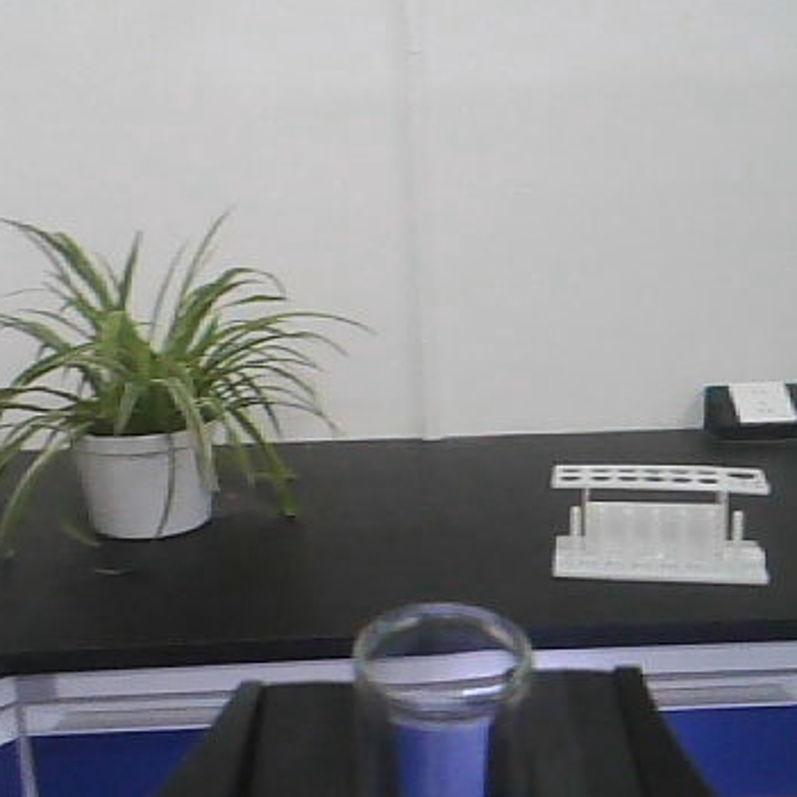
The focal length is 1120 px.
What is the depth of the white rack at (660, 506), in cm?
117.9
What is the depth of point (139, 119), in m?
1.580
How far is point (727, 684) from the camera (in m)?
1.092
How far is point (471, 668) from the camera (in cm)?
11.2
